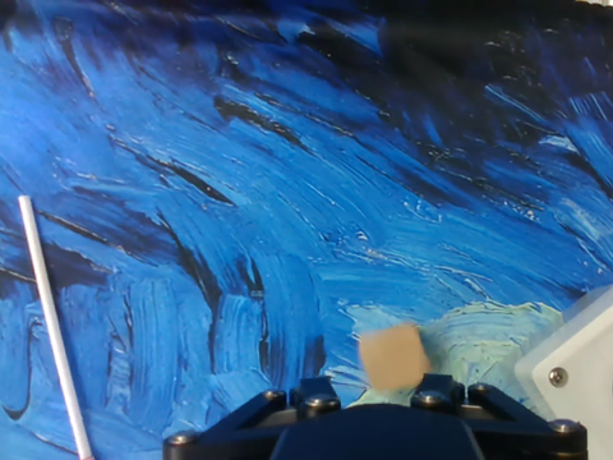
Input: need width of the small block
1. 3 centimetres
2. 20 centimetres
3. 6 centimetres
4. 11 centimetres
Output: 1. 3 centimetres
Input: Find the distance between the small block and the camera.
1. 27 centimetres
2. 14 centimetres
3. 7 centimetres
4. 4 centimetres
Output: 1. 27 centimetres
